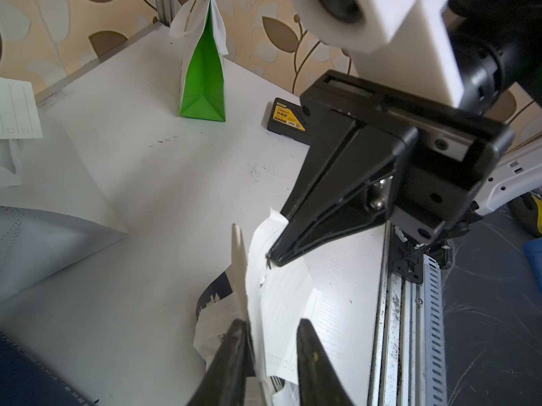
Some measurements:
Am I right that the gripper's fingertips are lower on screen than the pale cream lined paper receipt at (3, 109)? Yes.
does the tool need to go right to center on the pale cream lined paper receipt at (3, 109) No.
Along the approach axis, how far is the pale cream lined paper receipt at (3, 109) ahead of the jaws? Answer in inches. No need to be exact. 7 inches.
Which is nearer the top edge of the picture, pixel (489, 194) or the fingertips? Pixel (489, 194).
